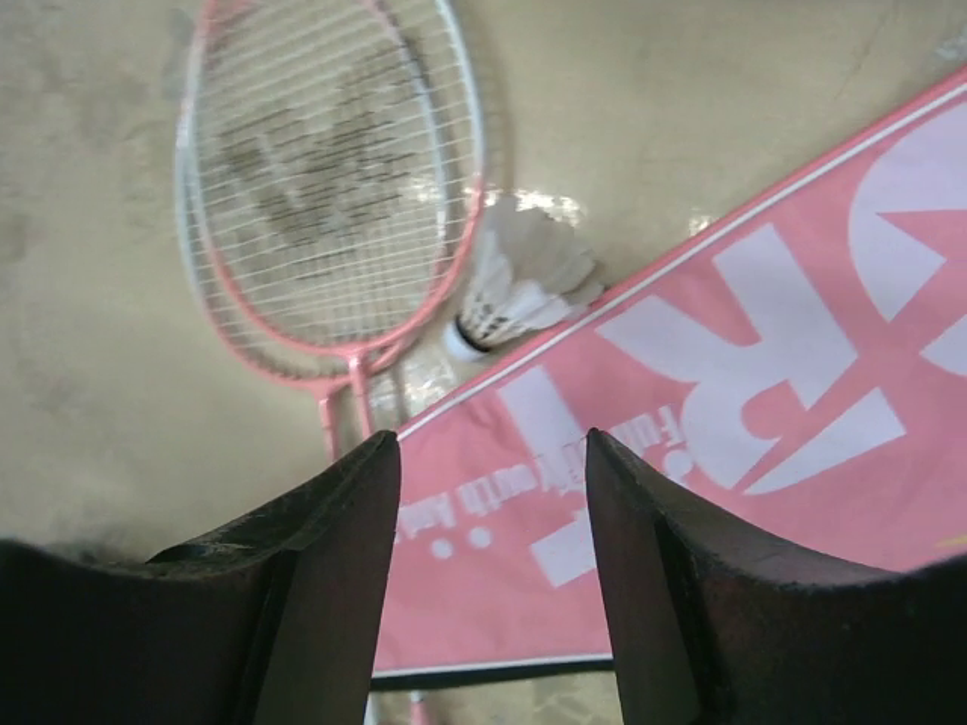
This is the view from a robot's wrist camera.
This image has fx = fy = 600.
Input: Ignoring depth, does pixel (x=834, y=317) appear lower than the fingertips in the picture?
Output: no
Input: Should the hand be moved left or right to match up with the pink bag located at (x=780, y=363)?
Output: right
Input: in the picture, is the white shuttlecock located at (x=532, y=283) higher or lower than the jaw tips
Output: higher
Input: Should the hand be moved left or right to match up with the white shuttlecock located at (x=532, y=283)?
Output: right
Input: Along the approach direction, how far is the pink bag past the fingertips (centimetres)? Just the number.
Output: 7.9
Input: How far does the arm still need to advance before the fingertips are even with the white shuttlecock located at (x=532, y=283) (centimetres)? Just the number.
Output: 10.6
